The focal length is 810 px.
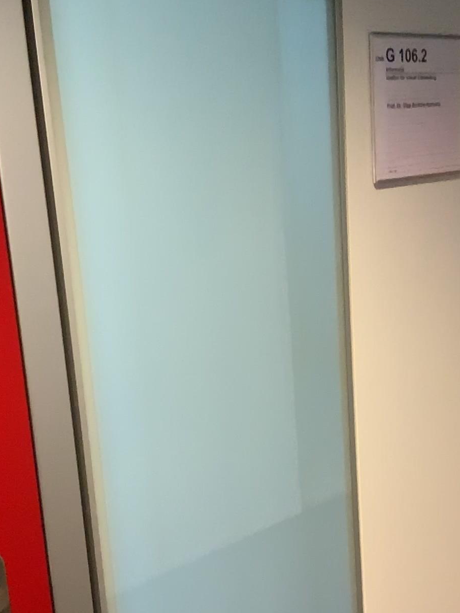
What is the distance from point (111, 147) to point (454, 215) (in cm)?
66

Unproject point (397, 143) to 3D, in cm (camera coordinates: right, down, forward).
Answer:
(26, -25, 127)

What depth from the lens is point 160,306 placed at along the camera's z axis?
1032 millimetres

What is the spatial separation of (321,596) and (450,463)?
13.9 inches

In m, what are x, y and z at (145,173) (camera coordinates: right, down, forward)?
(-0.10, -0.16, 1.00)

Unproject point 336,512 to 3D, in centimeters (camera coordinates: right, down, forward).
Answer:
(17, 32, 128)

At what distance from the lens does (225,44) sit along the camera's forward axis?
3.46 feet

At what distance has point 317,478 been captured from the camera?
1.24 meters

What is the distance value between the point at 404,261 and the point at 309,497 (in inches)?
15.9

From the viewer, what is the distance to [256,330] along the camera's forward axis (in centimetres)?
113

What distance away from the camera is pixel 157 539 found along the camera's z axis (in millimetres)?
1063

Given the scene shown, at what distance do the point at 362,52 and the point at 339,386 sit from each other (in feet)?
1.63

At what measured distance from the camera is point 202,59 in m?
1.03

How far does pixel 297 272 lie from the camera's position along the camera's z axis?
118cm

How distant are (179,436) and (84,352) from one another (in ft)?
0.62

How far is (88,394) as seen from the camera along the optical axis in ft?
3.19

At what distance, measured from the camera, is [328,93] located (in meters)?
1.18
